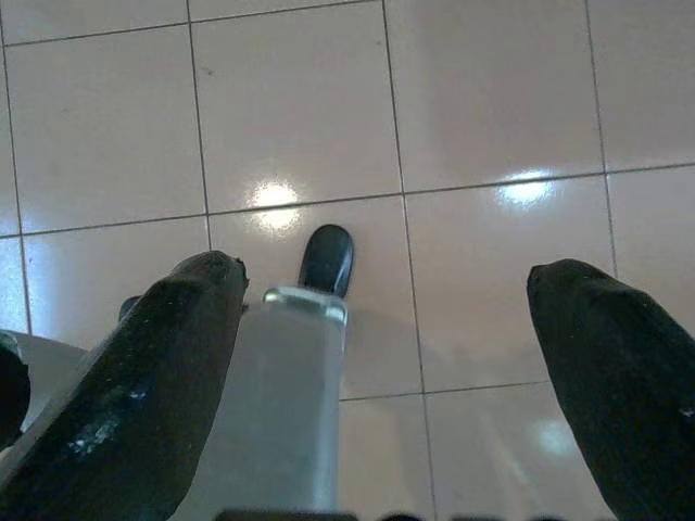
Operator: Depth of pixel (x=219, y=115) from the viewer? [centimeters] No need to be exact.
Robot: Approximately 64 cm.
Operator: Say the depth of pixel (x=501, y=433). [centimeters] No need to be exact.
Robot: It's 64 cm away.
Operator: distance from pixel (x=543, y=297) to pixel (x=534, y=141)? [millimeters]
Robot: roughly 605 mm
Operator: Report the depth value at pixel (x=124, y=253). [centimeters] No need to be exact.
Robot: Its depth is about 65 cm.
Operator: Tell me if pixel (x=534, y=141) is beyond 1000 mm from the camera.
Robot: No
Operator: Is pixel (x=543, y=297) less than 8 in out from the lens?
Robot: Yes
